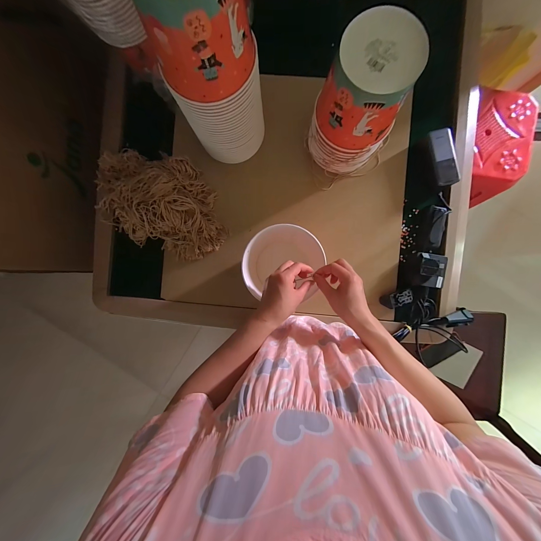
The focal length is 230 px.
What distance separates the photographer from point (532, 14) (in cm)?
83.5

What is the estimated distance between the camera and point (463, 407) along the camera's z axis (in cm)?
33.7

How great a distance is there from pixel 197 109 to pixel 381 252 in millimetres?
497

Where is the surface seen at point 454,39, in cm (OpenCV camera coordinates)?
(46.1, -57.6, 56.8)

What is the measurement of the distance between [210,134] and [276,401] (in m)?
0.491

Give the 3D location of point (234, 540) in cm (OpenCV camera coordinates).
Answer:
(-2.6, 19.3, 16.3)

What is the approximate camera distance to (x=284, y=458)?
210 millimetres

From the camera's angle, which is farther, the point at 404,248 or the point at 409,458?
the point at 404,248

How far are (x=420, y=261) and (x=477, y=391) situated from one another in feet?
2.499

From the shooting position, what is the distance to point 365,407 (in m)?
0.250

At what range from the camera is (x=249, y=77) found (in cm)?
37.1

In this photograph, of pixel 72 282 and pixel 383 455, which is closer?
pixel 383 455

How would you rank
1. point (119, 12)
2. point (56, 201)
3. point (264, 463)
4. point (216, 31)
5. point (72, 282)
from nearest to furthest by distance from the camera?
1. point (264, 463)
2. point (216, 31)
3. point (119, 12)
4. point (56, 201)
5. point (72, 282)

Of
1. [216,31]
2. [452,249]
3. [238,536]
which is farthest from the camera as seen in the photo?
[452,249]

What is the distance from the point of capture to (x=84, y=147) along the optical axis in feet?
2.228

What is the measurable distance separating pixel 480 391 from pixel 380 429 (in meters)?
1.005

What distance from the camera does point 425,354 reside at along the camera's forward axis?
0.871m

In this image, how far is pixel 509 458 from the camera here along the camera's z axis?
0.234 m

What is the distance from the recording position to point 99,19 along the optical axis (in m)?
0.407

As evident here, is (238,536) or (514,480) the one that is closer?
(238,536)

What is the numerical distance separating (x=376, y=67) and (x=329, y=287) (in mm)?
351

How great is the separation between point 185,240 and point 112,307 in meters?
0.277
